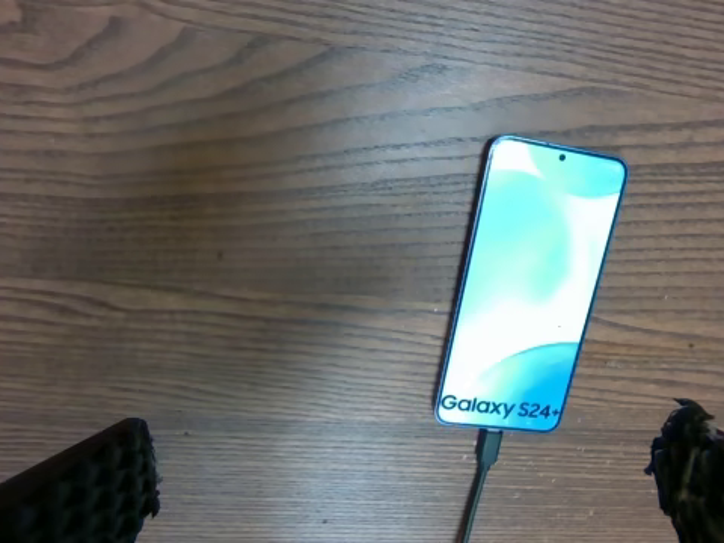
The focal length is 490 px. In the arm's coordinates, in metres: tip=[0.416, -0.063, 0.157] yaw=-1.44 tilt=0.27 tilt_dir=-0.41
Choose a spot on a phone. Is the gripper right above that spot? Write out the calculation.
Phone: at (551, 186)
Spot straight below the gripper: (346, 269)
Offset right in the picture ≈ 0.102 m
Offset up in the picture ≈ 0.043 m
Picture right, in the arm's axes = (cos(yaw), sin(yaw)) = (cos(-1.44), sin(-1.44)) = (0.130, -0.991)
Picture up, in the arm's axes = (-sin(yaw), cos(yaw)) = (0.991, 0.130)
Move = offset right * picture right + offset up * picture up = 0.102 * (0.130, -0.991) + 0.043 * (0.991, 0.130) = (0.056, -0.095) m
Goal = tip + move = (0.416, -0.063) + (0.056, -0.095) = (0.472, -0.158) m
Length of the move = sqrt(0.056^2 + (-0.095)^2) = 0.110 m
Lined up (within 0.02 m)? 0.110 >= 0.02, so no
